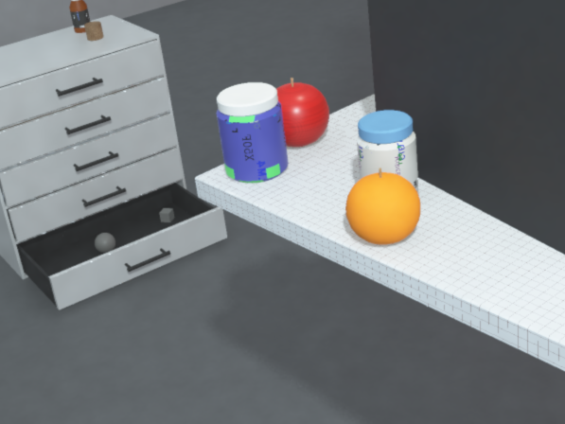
Operator: How far is point [123, 415] from me, looking through this camera? Use m.
Robot: 2.07 m
Operator: Guess how far the jar at [252, 132] is from the lens. Use m.
Robot: 1.10 m
Operator: Which one is closer to the lens, point [157, 39] or point [359, 105], in this image?
Robot: point [359, 105]
